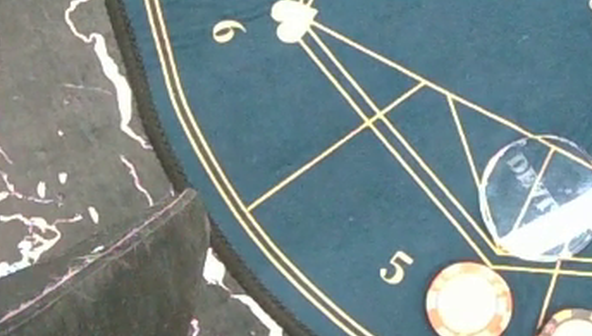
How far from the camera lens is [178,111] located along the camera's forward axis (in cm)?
38.6

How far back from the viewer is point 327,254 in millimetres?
378

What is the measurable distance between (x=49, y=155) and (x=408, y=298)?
194 mm

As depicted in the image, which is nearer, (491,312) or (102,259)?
(102,259)

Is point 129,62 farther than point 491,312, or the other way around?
point 129,62

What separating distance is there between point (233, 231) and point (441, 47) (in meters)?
0.139

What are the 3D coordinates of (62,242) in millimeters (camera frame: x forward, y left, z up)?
(399, 113, -36)

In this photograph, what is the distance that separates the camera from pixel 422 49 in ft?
1.224

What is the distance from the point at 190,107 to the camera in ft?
1.263

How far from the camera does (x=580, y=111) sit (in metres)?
0.364

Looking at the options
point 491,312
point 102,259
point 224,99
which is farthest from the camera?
point 224,99

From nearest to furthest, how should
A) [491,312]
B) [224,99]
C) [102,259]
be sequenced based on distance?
1. [102,259]
2. [491,312]
3. [224,99]

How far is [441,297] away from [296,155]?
100 mm

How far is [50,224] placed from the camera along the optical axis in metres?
0.400

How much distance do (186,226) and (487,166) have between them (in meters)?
0.244

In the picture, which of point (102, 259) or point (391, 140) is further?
point (391, 140)

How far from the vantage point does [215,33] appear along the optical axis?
0.386 metres

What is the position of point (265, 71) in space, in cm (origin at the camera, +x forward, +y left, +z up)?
(38.2, 1.4, 4.9)

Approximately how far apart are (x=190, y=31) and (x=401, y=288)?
0.547ft

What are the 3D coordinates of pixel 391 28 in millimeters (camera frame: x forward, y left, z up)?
(375, -49, 71)

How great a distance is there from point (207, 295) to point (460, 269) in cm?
12.7

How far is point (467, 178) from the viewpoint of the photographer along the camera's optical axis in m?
0.370

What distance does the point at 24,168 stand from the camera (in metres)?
0.402
